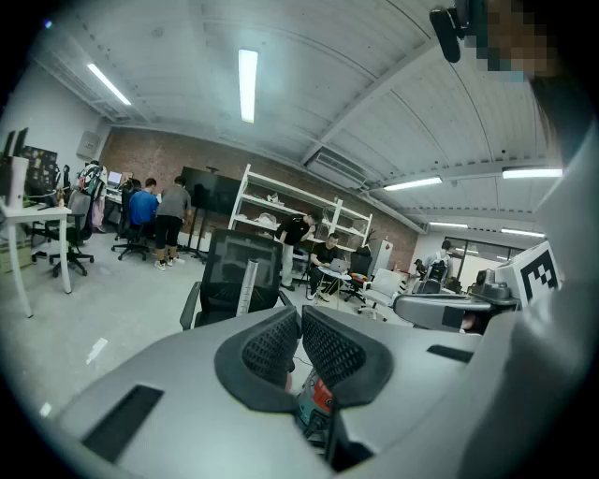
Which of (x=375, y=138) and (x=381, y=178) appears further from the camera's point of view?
(x=381, y=178)

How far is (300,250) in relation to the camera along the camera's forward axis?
3.088m

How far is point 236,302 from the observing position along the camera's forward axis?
0.843 meters

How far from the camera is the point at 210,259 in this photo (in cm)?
77.5

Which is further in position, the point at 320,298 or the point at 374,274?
the point at 374,274

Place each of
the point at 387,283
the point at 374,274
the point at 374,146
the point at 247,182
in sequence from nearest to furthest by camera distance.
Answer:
the point at 374,146
the point at 387,283
the point at 247,182
the point at 374,274

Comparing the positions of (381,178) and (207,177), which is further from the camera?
(381,178)

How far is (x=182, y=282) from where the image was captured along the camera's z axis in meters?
1.639

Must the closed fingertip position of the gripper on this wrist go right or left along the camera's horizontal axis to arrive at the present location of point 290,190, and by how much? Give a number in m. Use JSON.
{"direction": "left", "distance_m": 0.180}

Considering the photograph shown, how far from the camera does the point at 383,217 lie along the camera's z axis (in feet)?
14.618

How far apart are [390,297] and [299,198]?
293.3 centimetres

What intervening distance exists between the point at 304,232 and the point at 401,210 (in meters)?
4.234

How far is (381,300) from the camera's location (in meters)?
2.202

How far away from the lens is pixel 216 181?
244.7 cm

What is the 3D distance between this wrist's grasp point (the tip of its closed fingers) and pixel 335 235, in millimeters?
2430

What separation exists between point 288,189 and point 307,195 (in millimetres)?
414

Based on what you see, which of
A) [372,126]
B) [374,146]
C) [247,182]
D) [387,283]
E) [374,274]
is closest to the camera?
[372,126]

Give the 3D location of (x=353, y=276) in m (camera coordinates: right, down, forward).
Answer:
(1.198, 0.840, 2.960)

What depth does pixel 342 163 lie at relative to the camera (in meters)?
2.807

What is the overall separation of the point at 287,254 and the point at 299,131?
2322 mm

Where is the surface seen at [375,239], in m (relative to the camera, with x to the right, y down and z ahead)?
(2.353, 0.048, 4.043)

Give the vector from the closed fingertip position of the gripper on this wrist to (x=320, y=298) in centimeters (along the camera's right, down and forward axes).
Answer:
(41.0, 111.7, 249.2)

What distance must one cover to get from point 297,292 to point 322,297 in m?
0.510

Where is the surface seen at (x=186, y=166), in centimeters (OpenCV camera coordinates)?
(-256.4, -166.0, 254.5)

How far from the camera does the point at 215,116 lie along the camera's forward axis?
2010 mm

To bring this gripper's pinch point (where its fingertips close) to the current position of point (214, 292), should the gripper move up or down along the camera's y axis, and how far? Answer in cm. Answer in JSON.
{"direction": "down", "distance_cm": 27.5}

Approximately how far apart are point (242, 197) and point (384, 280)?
3290 millimetres
